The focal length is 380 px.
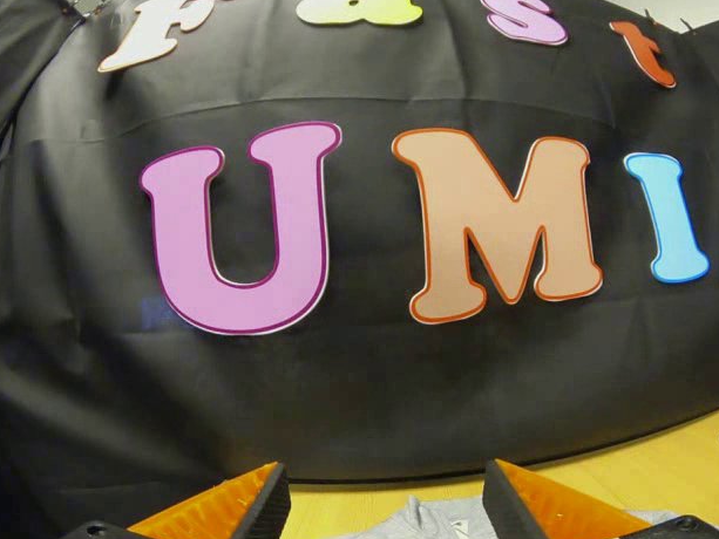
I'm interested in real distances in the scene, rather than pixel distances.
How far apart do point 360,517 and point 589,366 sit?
436mm

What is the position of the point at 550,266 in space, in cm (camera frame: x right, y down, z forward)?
(28.8, -1.0, 51.6)

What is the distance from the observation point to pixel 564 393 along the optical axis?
1.595 feet

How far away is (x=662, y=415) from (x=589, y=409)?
0.192 metres

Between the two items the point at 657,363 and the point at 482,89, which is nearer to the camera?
the point at 657,363

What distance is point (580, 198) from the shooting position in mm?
527

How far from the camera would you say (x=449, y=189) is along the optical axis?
0.534m

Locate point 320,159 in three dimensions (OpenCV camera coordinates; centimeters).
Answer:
(-5.7, -17.9, 51.8)

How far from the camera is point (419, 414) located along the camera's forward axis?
0.519 m

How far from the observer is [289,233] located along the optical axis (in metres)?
0.521

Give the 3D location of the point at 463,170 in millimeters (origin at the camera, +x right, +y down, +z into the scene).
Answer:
(156, -174, 539)

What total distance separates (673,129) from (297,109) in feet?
2.407

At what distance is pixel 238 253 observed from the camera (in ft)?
1.734

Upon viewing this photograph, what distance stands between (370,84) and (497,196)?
29.9cm

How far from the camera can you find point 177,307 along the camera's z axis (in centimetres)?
51.7

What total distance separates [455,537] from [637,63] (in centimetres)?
108.6

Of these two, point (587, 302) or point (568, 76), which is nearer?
point (587, 302)

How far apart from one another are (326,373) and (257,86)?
0.541m

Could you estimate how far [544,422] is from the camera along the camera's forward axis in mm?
488

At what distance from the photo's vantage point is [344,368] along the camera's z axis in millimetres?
525
